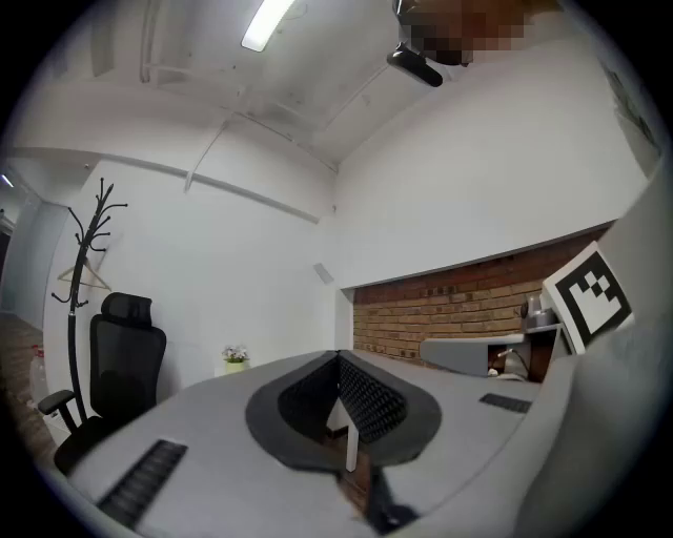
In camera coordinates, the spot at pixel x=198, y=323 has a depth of 876 mm.
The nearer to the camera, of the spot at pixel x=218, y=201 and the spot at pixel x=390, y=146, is the spot at pixel x=218, y=201.
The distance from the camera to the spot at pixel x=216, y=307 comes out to 982 mm.
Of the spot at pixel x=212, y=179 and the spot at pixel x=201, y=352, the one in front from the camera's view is the spot at pixel x=201, y=352.
